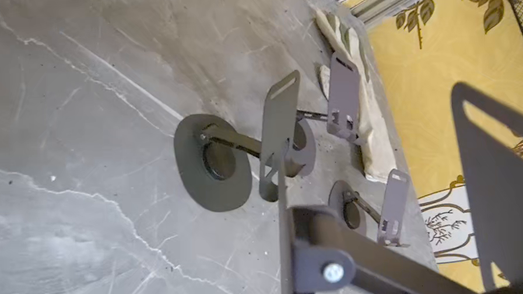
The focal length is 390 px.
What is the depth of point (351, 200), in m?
0.49
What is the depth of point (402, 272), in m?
0.09
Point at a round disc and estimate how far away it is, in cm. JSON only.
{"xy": [217, 193], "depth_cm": 33.0}
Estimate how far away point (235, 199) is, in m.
0.34
